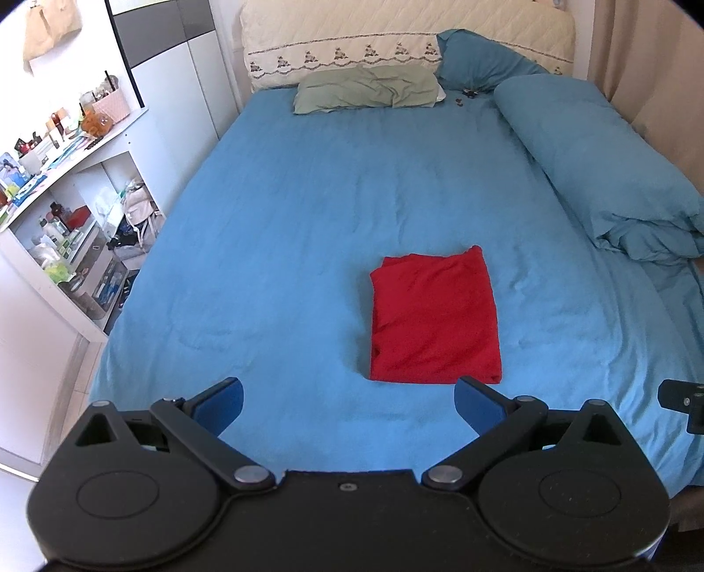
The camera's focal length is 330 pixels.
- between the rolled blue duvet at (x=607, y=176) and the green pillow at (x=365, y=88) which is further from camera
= green pillow
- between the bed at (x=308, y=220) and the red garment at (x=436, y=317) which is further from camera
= bed
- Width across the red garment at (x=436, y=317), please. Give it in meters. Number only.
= 0.235
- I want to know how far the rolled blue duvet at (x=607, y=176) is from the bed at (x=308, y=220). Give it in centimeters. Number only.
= 78.6
